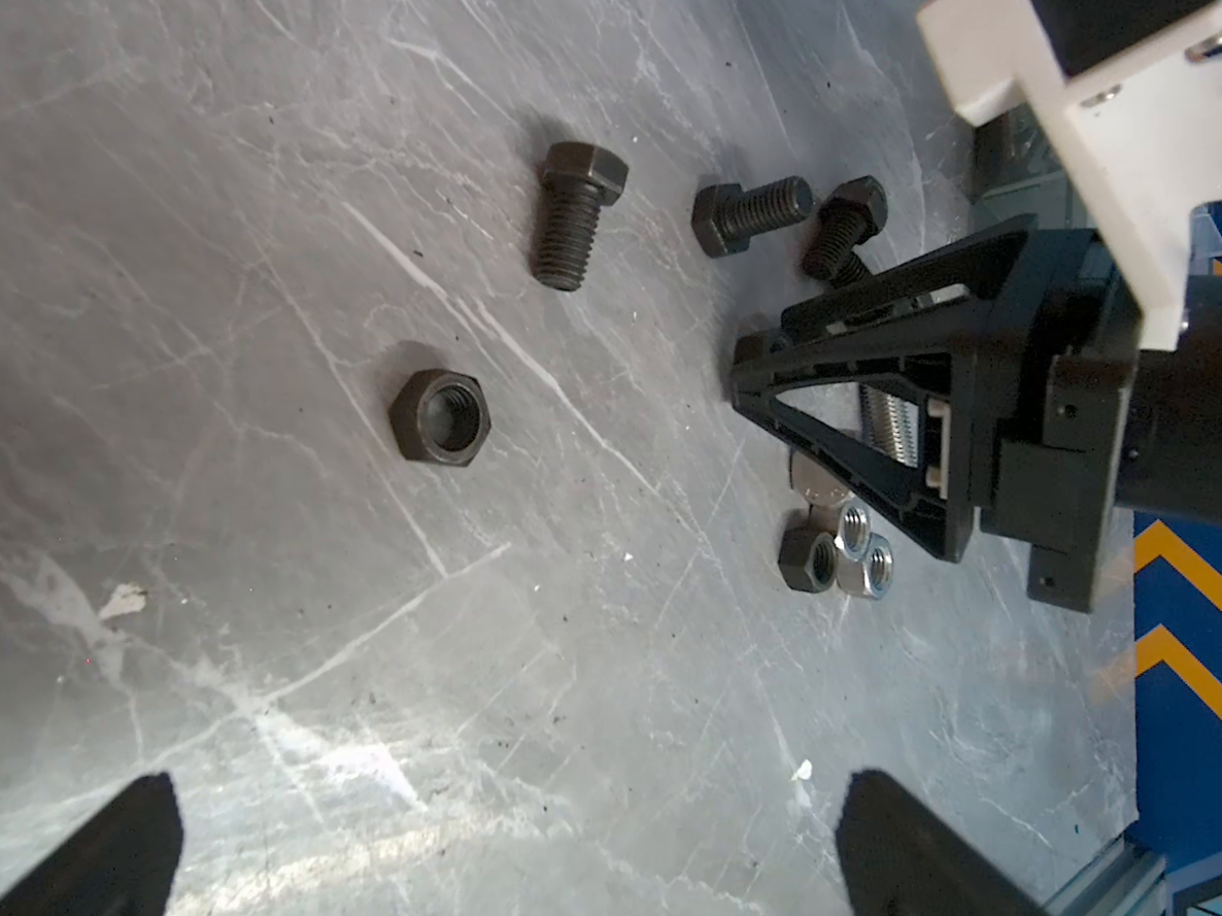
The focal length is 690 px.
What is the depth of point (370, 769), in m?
0.161
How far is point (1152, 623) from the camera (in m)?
0.593
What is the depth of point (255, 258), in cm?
14.8
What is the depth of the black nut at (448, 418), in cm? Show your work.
Physical span ≈ 2.4 cm
Endpoints: (391, 410), (491, 424)
Span in the image = √((491 - 391)² + (424 - 410)²) = 101 px
Distance from the camera = focal length · physical span / span in the image = 690 · 2.4 / 101 = 16.4 cm
